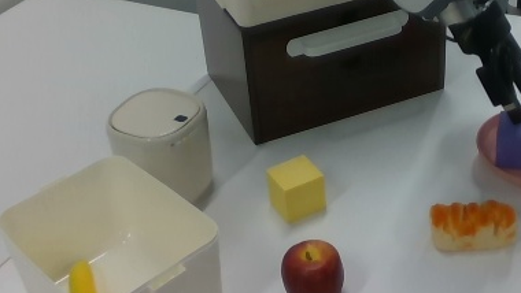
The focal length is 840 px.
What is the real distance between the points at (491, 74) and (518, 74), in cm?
12.8
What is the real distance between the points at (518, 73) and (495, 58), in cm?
10.3
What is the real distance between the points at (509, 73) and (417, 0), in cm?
22.7
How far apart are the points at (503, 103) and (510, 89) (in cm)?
2.6
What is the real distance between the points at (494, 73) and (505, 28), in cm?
7.1
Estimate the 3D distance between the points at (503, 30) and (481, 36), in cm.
3.3
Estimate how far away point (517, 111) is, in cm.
115.2
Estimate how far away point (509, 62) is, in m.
1.162
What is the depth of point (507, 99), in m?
1.129
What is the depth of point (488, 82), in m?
1.135
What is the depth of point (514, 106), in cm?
115.0
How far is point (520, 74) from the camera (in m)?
1.233
